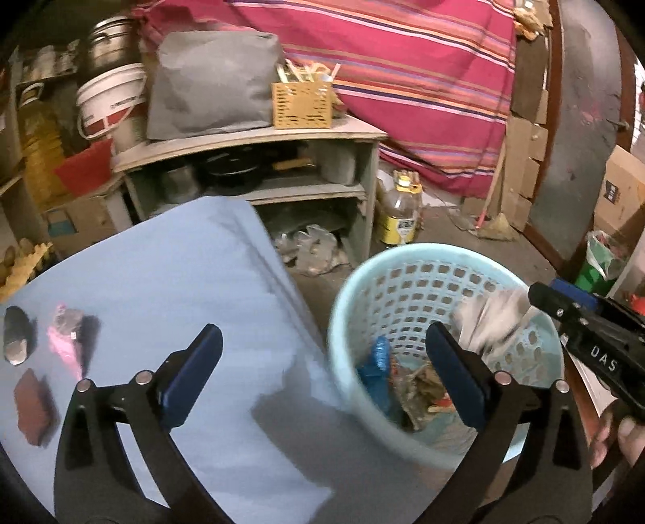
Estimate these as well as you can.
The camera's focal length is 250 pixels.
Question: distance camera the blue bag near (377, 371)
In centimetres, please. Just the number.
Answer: 30.5

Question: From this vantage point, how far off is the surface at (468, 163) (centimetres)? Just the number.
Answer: 110.9

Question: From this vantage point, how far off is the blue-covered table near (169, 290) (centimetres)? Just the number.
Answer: 24.4

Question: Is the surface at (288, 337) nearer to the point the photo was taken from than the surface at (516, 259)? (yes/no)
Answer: Yes

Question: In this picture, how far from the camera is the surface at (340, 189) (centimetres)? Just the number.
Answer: 74.5

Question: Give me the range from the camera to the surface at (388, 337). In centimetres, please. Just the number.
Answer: 35.2

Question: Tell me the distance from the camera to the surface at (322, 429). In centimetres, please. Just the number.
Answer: 14.4

